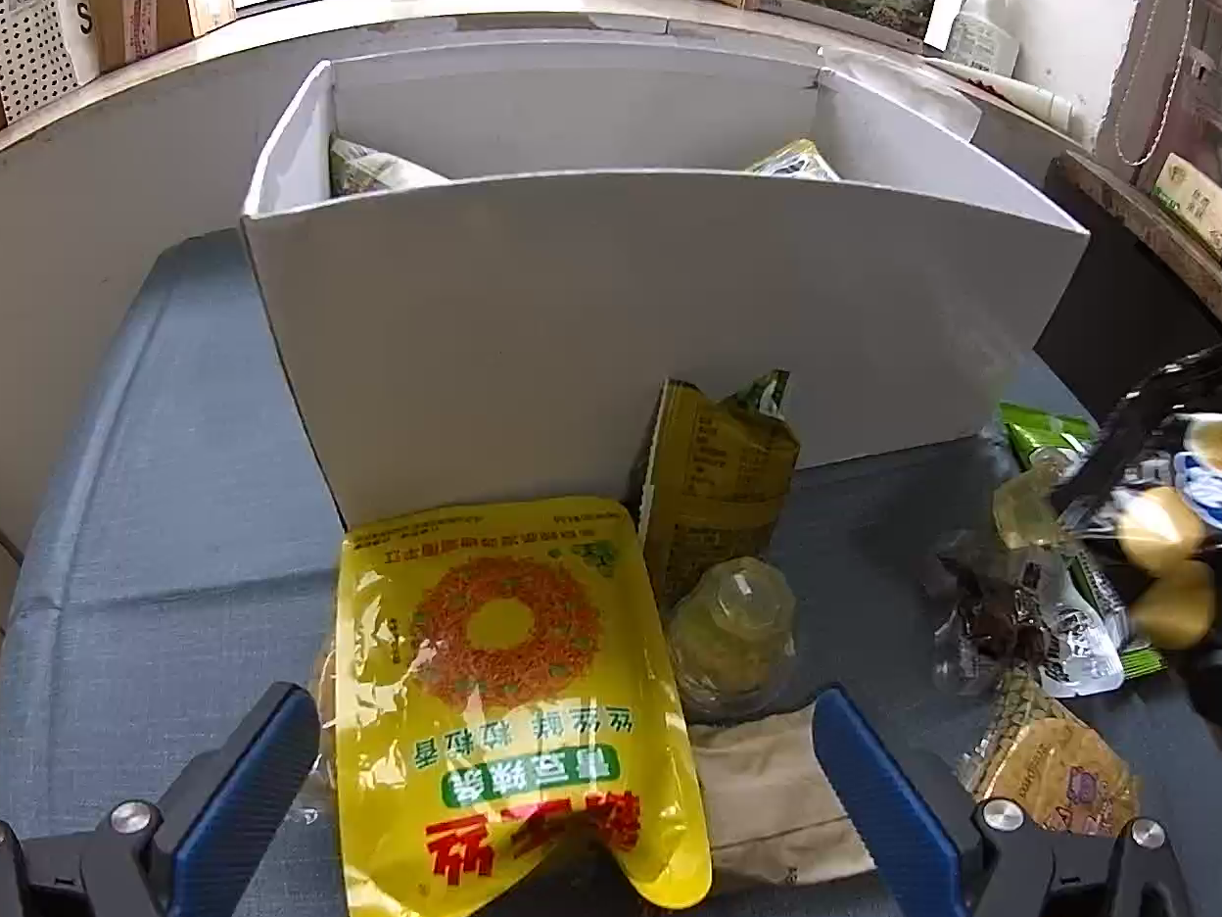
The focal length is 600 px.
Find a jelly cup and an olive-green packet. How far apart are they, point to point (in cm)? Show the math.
Jelly cup: pixel (733, 629), depth ≈ 15.3 cm
Olive-green packet: pixel (719, 472), depth ≈ 16.6 cm
Difference across the image ≈ 4.2 cm
Depth difference = 16.6 - 15.3 = 1.3 cm
Total distance = √(difference across the image² + depth difference²) = √(4.2² + 1.3²) = 4.4 cm
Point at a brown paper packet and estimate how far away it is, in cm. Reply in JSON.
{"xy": [777, 805], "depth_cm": 13.3}
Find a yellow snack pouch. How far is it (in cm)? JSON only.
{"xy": [508, 698], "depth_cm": 13.1}
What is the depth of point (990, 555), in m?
0.197
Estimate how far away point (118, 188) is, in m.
0.286
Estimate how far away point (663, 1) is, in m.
0.416
